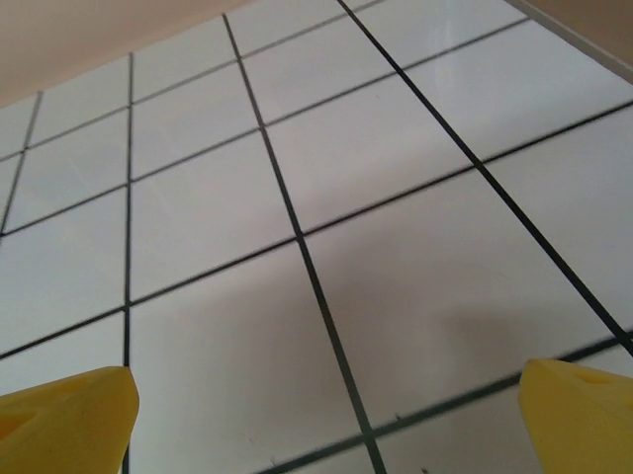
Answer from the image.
I'd like the distance from the camera to the spot at pixel column 338, row 168. Report lengths in mm.
226 millimetres
How far away from the viewer does the spot at pixel column 255, row 91 sit (mm)?
292 millimetres
The spot at pixel column 553, row 228 to the spot at pixel column 232, row 424, how far (mm)?
162 millimetres
Quick one: the spot at pixel column 374, row 87 or the spot at pixel column 232, row 424, which is farther out from the camera?
The spot at pixel column 374, row 87
Are the camera and the spot at pixel column 602, row 275 separated by more than 400 millimetres? (yes/no)
No
What is the distance between the camera and the spot at pixel column 441, row 285 (mm)?
171 millimetres
Compute the depth of the spot at pixel column 553, row 228 in camera coordinates. Report lengths in mm.
172 millimetres
